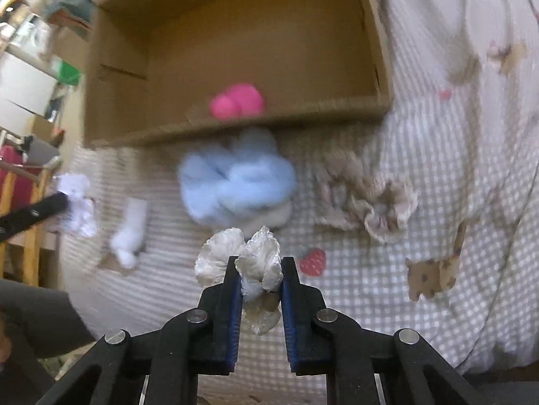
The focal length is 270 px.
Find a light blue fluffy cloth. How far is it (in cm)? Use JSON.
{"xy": [226, 188], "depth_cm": 18.1}
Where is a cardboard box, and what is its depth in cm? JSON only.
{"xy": [269, 5], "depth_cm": 24.8}
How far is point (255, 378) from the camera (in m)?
0.186
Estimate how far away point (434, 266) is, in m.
0.159
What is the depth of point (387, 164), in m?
0.180
